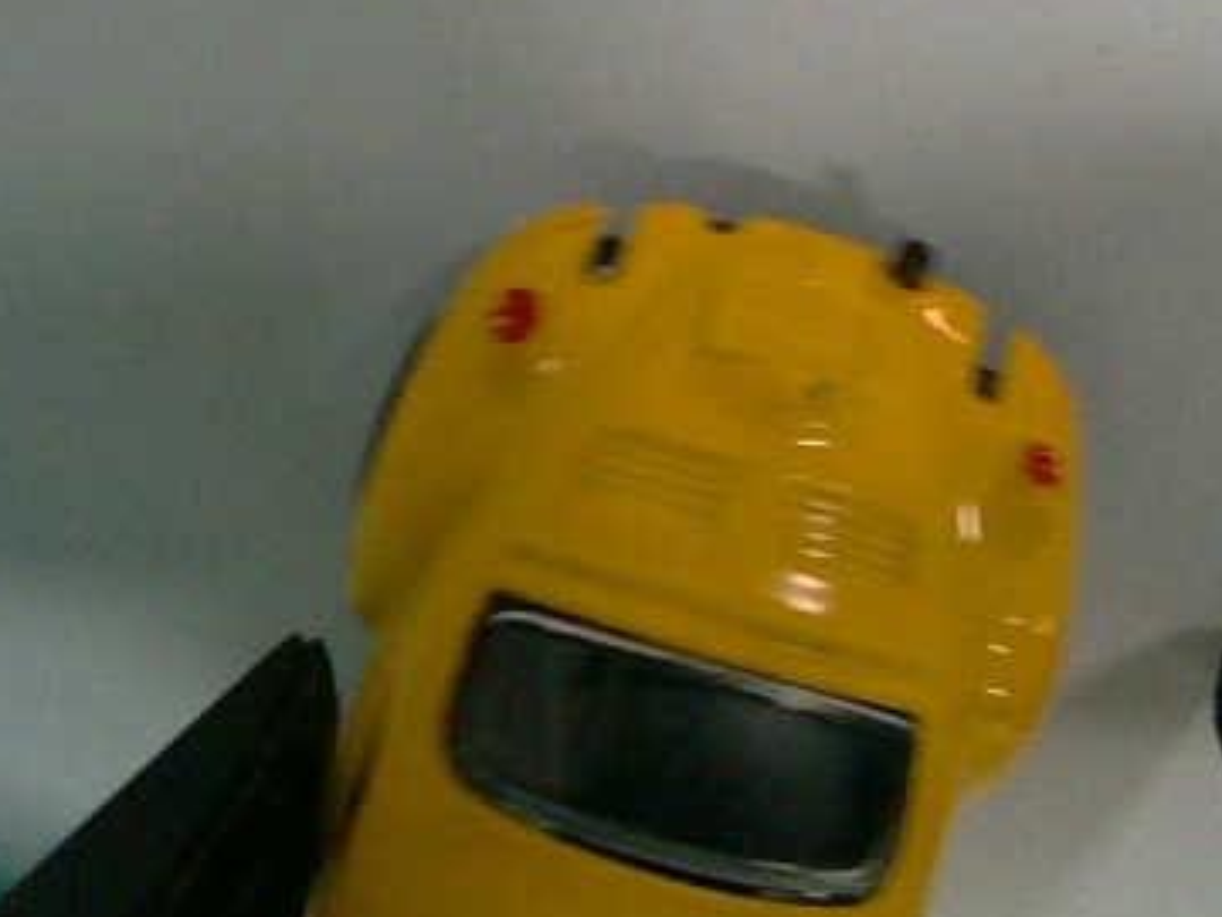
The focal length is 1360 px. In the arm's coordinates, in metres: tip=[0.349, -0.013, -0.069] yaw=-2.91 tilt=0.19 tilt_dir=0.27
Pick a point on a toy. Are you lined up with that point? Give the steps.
Toy: at (714, 565)
Going straight down, the gripper lands at: (752, 647)
Error right in the image ≈ -0.001 m
Error up in the image ≈ 0.021 m
Image right, in the arm's axes = (cos(yaw), sin(yaw)) = (cos(-2.91), sin(-2.91)) = (-0.973, -0.230)
Image up, in the arm's axes = (-sin(yaw), cos(yaw)) = (0.230, -0.973)
Move = error right × image right + error up × image up = -0.001 × (-0.973, -0.230) + 0.021 × (0.230, -0.973) = (0.006, -0.020) m
New position = tip + move = (0.349, -0.013) + (0.006, -0.020) = (0.355, -0.033) m
Length of the move = √(0.006² + (-0.020)²) = 0.021 m
Lined up (within 0.02 m)? 0.021 ≥ 0.02, so no
